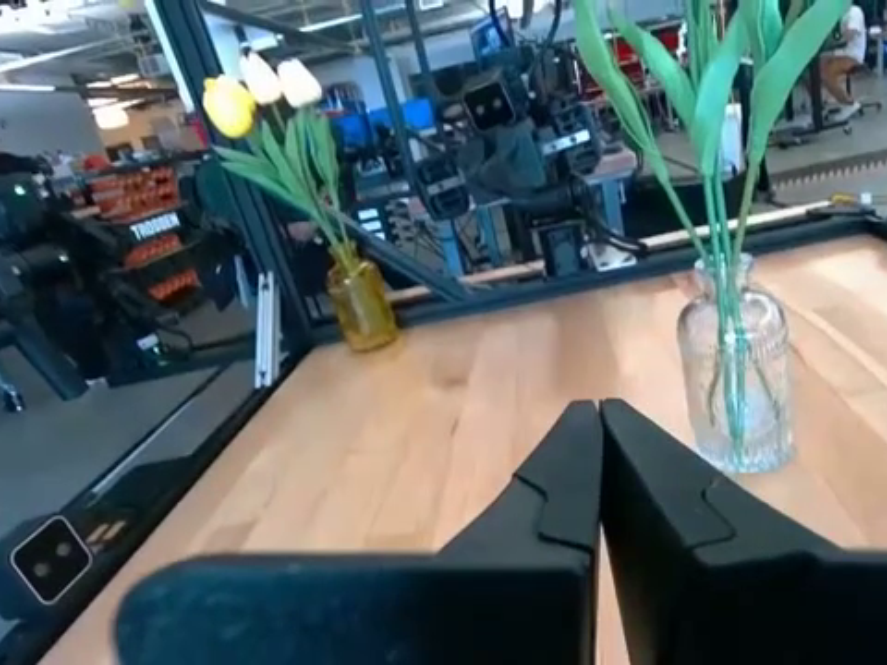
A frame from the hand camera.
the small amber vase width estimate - 60mm
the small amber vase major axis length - 126mm
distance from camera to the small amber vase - 704mm
